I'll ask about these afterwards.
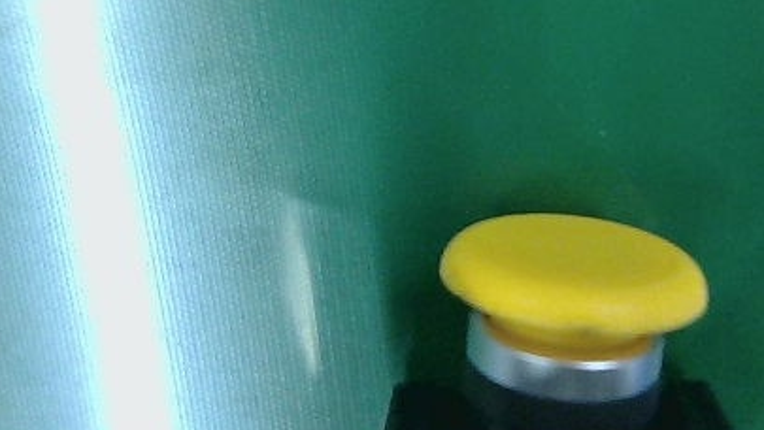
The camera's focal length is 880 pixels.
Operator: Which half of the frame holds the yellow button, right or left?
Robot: right
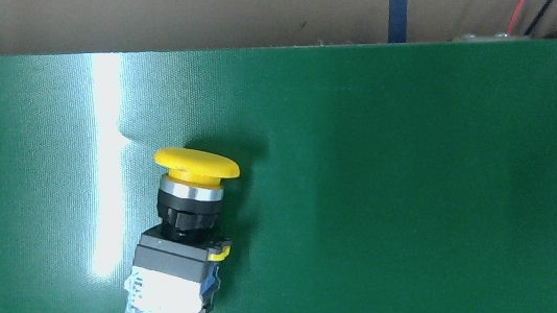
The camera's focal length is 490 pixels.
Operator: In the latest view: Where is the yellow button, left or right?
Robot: left
